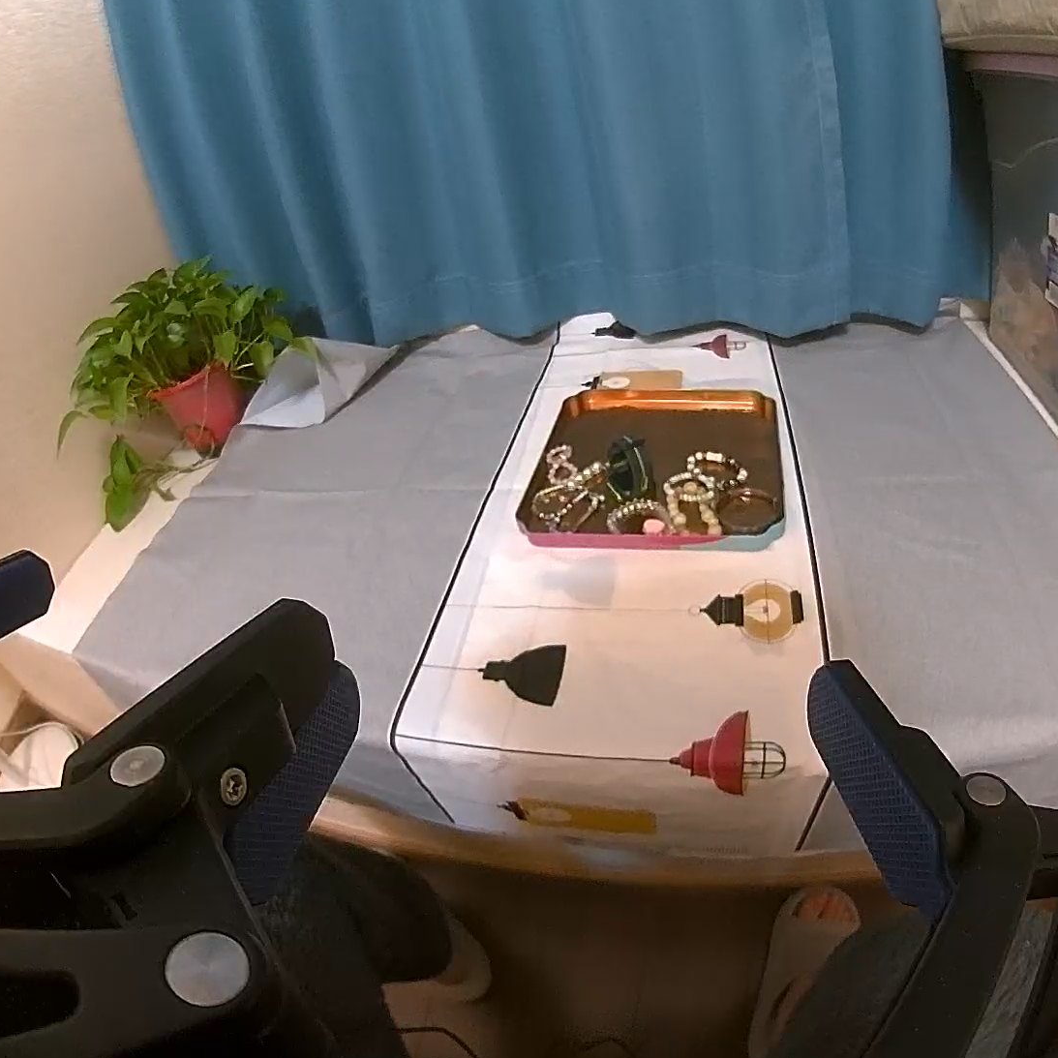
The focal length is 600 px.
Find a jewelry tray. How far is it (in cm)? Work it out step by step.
Position in the image: (677, 423)
Opposite edges: (534, 469), (781, 469)
Apparent span = 781 − 534 = 247 px
True span ≈ 26.0 cm
Depth = focal length × true span ÷ apparent span = 600 × 26.0 ÷ 247 = 63.2 cm
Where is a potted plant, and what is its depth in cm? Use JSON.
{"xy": [188, 340], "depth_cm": 72.6}
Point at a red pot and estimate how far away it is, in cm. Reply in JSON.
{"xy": [209, 402], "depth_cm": 77.3}
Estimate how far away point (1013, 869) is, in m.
0.053
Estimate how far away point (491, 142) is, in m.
0.705
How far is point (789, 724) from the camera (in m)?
0.373
